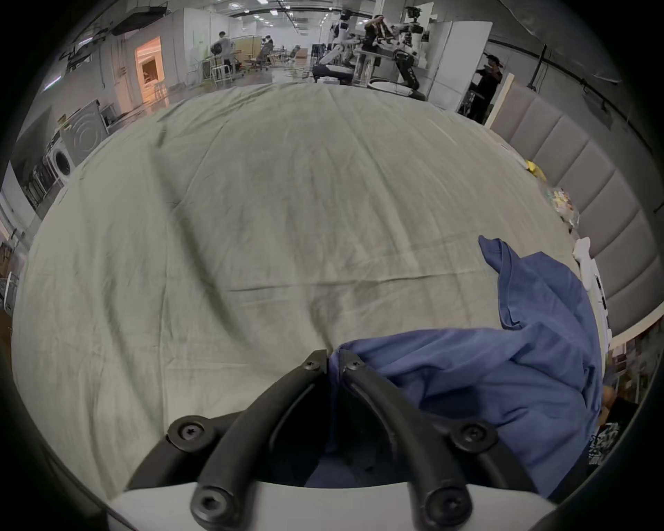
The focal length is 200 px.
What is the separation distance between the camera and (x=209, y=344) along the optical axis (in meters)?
0.10

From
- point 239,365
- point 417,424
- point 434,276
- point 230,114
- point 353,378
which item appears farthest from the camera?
point 230,114

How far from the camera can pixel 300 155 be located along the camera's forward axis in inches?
7.96

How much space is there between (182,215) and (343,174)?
16.5cm

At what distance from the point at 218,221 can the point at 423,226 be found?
18.2 cm

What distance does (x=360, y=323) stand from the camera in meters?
0.12

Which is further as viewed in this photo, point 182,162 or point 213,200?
point 182,162

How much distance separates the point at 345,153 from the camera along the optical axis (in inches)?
8.50

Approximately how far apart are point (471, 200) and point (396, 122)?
9.29 inches

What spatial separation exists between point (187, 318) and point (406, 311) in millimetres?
148

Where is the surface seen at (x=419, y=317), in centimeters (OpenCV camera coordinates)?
(6.1, 3.6, 12.6)

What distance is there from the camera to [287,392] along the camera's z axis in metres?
0.07

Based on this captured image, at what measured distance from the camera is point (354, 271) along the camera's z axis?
13.7cm

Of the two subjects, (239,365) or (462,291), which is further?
(462,291)

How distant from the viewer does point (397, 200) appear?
183 mm

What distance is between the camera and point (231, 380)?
92mm

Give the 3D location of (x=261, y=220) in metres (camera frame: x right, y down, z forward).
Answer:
(-0.056, -0.037, 0.149)

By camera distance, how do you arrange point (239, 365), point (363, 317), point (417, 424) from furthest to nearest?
point (363, 317)
point (239, 365)
point (417, 424)

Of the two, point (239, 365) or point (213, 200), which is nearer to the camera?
point (239, 365)

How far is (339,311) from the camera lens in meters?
0.12

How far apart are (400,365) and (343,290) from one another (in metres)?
0.06

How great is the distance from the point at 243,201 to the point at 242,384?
0.467ft

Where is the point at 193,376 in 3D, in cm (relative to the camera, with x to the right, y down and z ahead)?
(-8.4, 6.6, 8.7)
